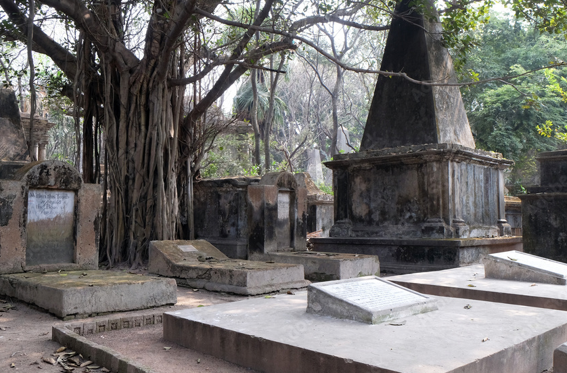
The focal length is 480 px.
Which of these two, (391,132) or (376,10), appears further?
(376,10)

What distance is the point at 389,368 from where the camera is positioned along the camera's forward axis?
7.71 ft

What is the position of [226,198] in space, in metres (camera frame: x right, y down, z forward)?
(-1.17, 0.25, 9.78)

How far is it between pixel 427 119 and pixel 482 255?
241 cm

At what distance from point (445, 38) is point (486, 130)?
1099 centimetres

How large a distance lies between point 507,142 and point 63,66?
49.3 ft

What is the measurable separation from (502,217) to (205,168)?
320 inches

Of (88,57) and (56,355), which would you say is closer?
(56,355)

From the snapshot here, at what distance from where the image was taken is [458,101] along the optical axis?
903 cm

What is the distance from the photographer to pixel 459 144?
25.3 ft

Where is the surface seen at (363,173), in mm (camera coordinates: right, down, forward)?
(1409, -228, 8624)

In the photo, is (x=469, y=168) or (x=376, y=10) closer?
(x=469, y=168)

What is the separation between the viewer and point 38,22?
26.8 feet

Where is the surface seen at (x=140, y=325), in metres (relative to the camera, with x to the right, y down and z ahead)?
(-1.30, 1.26, 4.31)

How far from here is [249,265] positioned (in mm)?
6509

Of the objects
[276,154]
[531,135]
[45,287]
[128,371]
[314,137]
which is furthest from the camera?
[276,154]

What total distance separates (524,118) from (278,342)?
17540 mm

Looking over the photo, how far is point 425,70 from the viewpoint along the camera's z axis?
8.57 metres

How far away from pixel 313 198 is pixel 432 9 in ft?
21.2

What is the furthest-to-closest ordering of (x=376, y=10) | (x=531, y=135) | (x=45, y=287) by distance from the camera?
(x=531, y=135)
(x=376, y=10)
(x=45, y=287)

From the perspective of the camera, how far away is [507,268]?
5.29m

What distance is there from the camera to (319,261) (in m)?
6.84

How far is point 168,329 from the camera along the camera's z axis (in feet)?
12.2
